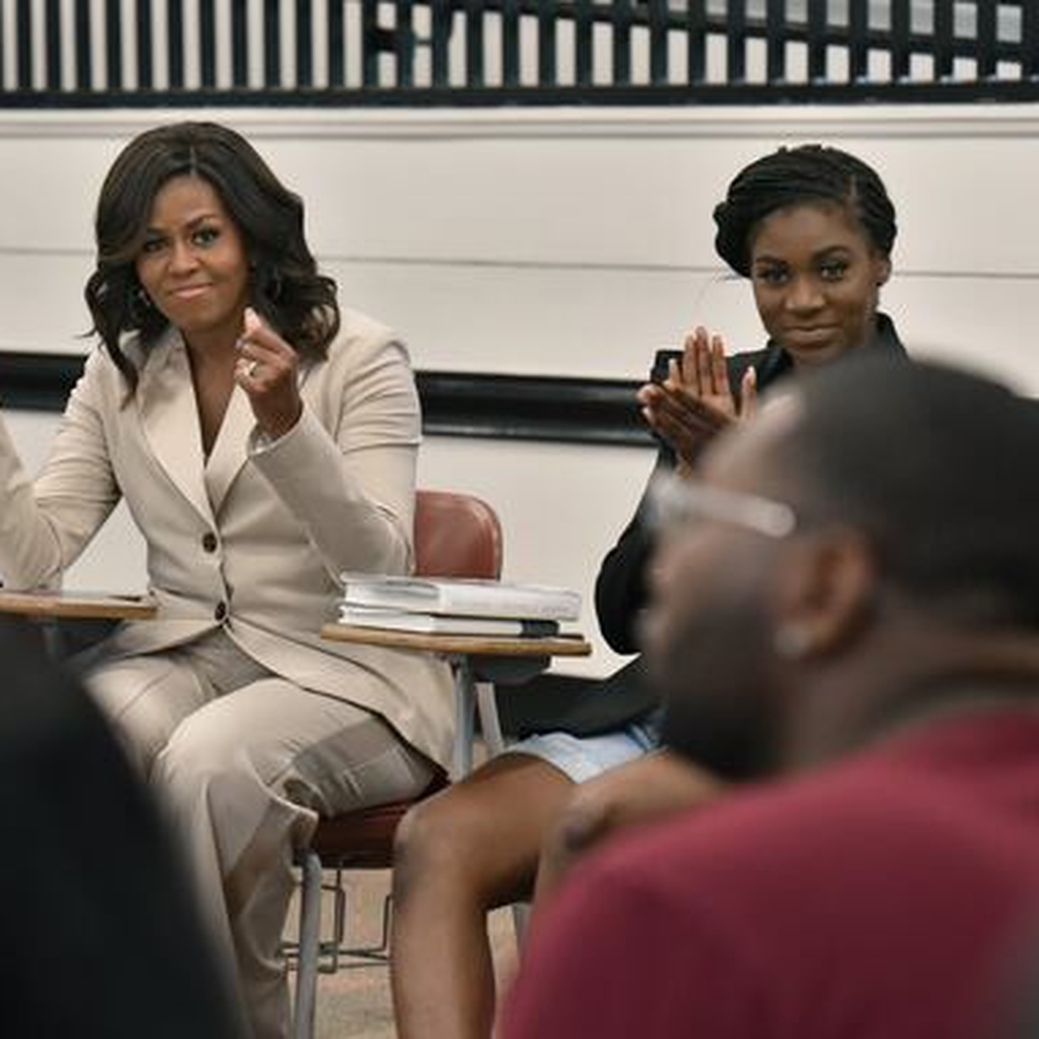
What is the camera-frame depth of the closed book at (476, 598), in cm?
731.9
